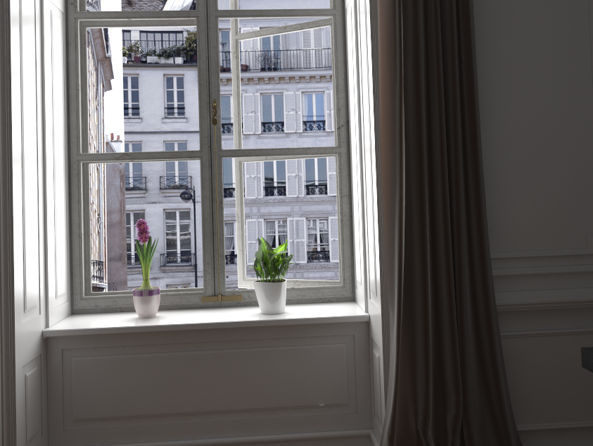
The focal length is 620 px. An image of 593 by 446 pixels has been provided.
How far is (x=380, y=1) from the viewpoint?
8.09 ft

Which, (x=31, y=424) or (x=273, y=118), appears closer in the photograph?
(x=31, y=424)

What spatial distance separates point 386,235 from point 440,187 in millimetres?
290

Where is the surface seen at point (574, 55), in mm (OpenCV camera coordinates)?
(1205, -724, 2622)

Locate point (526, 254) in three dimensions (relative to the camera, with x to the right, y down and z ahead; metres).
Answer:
(0.97, 0.13, 2.63)

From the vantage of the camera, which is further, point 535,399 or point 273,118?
point 273,118

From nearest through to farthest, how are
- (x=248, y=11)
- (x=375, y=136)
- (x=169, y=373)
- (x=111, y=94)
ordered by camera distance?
(x=375, y=136) < (x=169, y=373) < (x=248, y=11) < (x=111, y=94)

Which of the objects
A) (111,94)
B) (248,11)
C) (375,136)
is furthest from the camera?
(111,94)

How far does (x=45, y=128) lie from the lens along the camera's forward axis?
2.87 m

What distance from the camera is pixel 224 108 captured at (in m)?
6.07

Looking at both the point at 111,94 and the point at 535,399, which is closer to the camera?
the point at 535,399

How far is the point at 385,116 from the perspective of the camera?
2483 mm

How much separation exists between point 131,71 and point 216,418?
397 centimetres

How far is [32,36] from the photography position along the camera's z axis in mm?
2726

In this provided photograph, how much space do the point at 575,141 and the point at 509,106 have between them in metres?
0.33

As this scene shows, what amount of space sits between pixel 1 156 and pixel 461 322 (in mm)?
1940

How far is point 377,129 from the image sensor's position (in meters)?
2.58

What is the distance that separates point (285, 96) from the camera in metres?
6.08

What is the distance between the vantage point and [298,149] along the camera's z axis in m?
3.23

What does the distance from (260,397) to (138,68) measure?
4.00m

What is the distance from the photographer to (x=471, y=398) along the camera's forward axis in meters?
2.50

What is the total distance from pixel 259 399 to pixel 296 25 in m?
2.01

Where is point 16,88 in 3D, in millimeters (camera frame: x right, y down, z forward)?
(-1157, -556, 2559)
